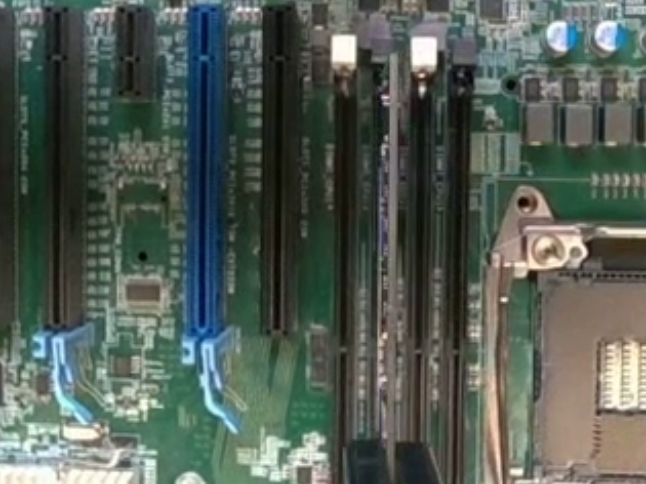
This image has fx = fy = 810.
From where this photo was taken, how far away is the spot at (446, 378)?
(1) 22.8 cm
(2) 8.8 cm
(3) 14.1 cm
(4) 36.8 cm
1
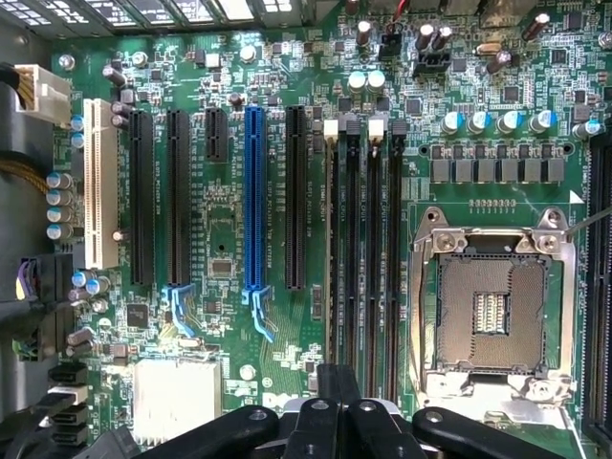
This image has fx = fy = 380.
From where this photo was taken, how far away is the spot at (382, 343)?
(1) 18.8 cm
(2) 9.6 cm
1
